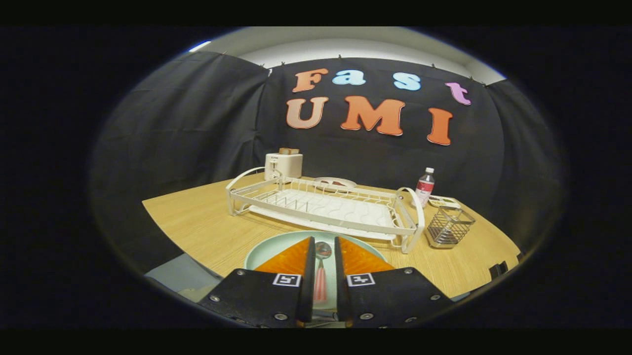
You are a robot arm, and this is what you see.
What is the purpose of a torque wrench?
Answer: A torque wrench is used to tighten a fastener to a specified torque.
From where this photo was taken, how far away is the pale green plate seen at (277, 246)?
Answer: 9.6 inches
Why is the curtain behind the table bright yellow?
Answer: The curtain is black, not yellow.
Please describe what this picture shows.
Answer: A fisheye view shows a black gripper with orange fingers before a wooden table holding a dish rack, a toaster, a bottle, a wire basket and a plate, with colourful letters on a dark curtain behind.
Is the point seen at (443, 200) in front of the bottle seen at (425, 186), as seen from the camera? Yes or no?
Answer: no
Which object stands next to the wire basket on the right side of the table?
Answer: A bottle with a red label.
